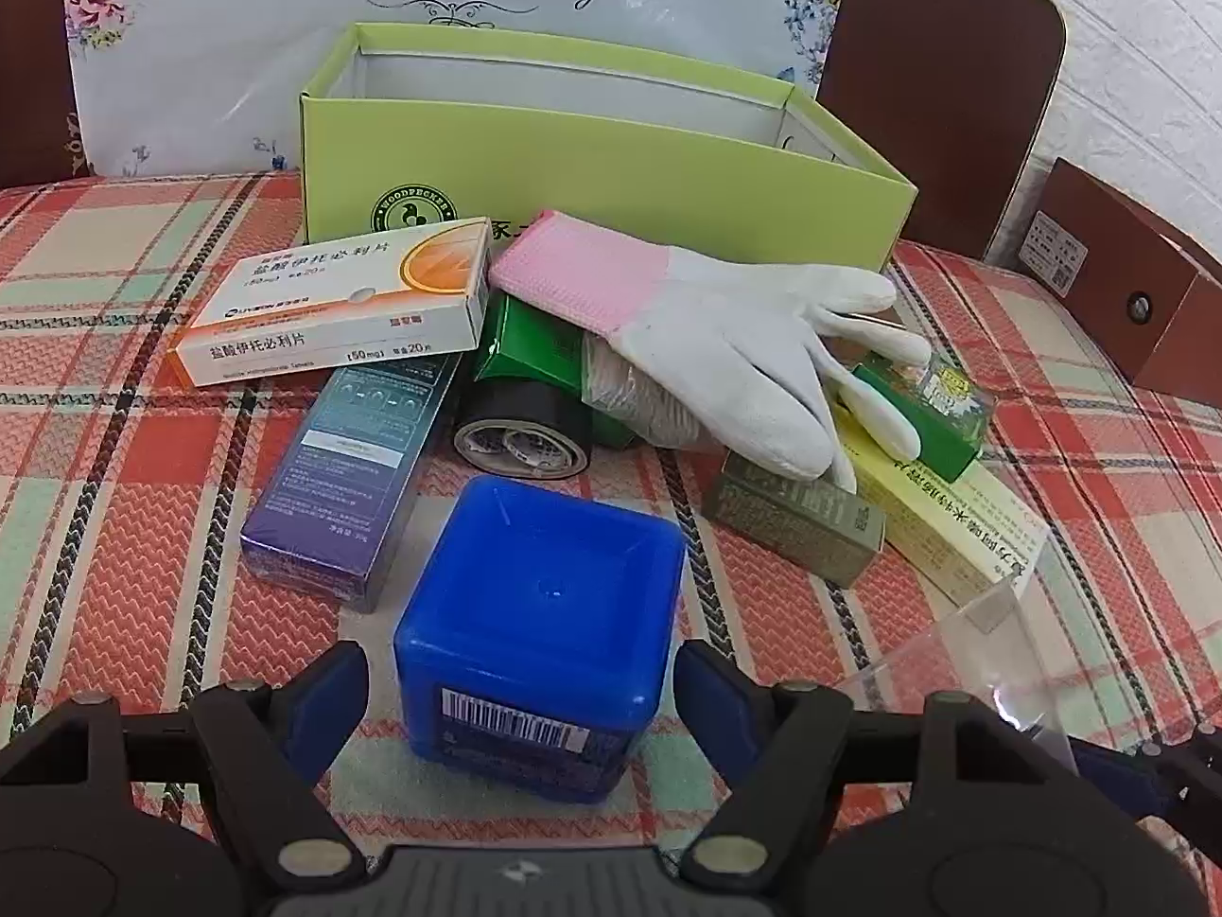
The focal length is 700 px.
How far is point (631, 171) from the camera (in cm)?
26.9
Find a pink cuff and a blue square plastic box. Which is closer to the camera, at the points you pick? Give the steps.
Pink cuff: at (589, 274), depth ≈ 23.6 cm
Blue square plastic box: at (532, 642), depth ≈ 13.6 cm
Comparison: 13.6 < 23.6
Answer: blue square plastic box
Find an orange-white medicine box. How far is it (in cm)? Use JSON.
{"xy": [379, 295], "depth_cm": 22.4}
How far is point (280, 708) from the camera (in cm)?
10.1
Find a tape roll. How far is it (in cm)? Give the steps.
Location: (516, 428)
Opposite edges: (456, 422), (591, 435)
Span in pixels = √((591 - 456)² + (435 - 422)²) = 136 px
Real span ≈ 4.4 cm
Distance = focal length · real span / span in pixels = 700 · 4.4 / 136 = 22.6 cm
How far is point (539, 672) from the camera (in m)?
0.132
